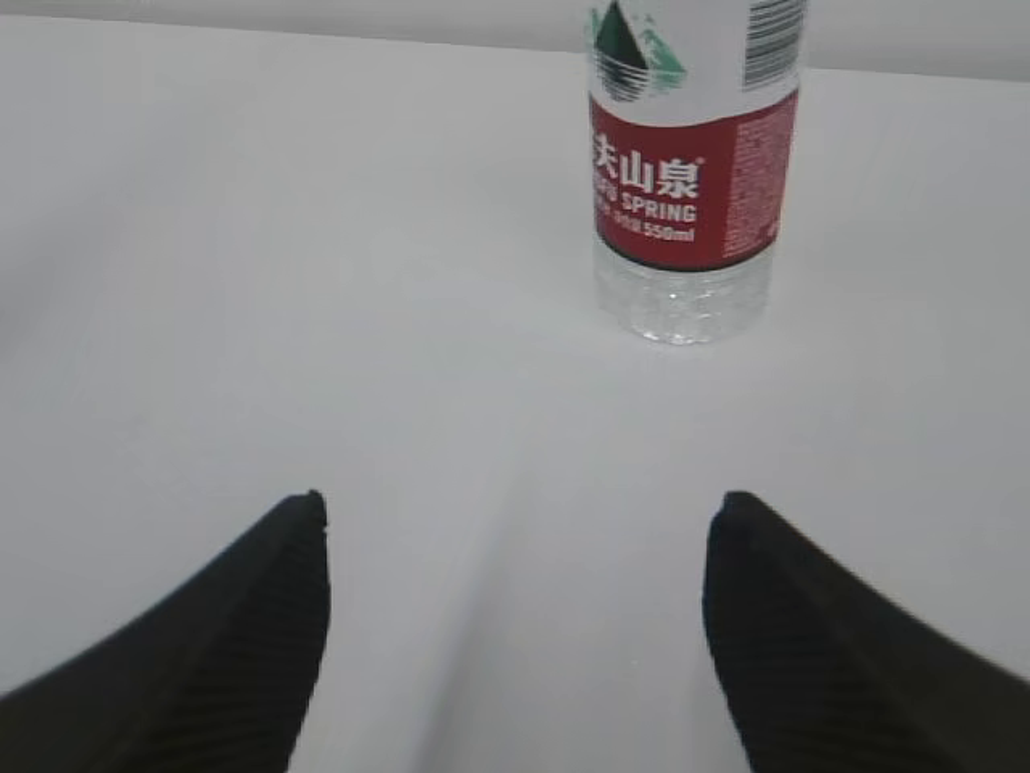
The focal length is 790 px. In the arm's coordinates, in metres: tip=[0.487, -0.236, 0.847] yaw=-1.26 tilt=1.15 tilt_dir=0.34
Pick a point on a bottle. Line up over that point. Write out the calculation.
Bottle: at (691, 176)
Where the gripper would land: (531, 717)
Gap right in the picture ~ 0.053 m
Gap up in the picture ~ 0.130 m
Picture right, in the arm's axes = (cos(yaw), sin(yaw)) = (cos(-1.26), sin(-1.26)) = (0.306, -0.952)
Picture up, in the arm's axes = (-sin(yaw), cos(yaw)) = (0.952, 0.306)
Move = gap right * picture right + gap up * picture up = 0.053 * (0.306, -0.952) + 0.130 * (0.952, 0.306) = (0.140, -0.011) m
Target = tip + move = (0.487, -0.236) + (0.140, -0.011) = (0.627, -0.247) m
Distance to move = sqrt(0.140**2 + (-0.011)**2) = 0.140 m
Lined up to begin with (within 0.02 m)? 0.140 >= 0.02, so no
